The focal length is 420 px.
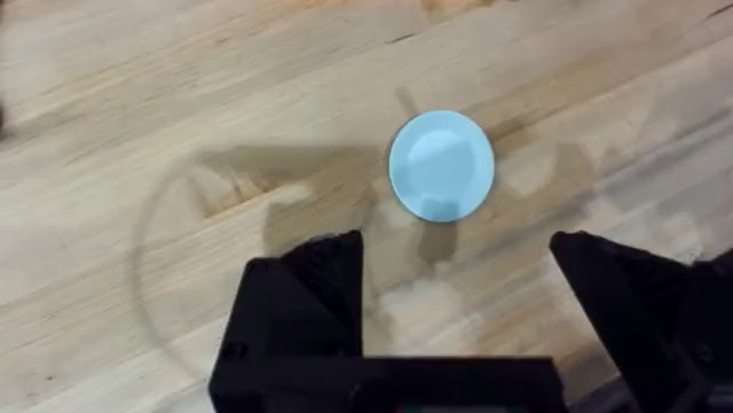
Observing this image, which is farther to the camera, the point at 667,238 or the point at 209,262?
the point at 667,238

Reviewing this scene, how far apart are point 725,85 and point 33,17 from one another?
0.739 metres

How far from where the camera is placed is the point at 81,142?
0.370 metres

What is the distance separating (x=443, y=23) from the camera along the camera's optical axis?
1.423 feet

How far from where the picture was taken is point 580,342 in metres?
0.477

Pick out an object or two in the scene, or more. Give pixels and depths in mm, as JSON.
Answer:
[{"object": "sky-blue plate", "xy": [442, 164], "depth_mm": 433}]

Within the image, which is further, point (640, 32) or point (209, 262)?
point (640, 32)

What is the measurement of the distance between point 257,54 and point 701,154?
0.525 metres

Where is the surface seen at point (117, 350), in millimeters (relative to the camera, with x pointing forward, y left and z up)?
(380, 224, -127)

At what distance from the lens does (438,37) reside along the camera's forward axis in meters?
0.433

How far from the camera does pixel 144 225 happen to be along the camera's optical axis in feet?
1.254

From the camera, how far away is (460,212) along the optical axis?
0.435m

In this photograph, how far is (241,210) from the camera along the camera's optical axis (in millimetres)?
399

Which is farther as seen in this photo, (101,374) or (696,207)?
(696,207)

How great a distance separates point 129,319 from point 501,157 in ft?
1.315

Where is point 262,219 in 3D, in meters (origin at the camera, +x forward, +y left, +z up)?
(0.403, 0.097, -0.009)

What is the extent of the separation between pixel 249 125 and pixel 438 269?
0.786ft

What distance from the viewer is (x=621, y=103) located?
0.478 metres
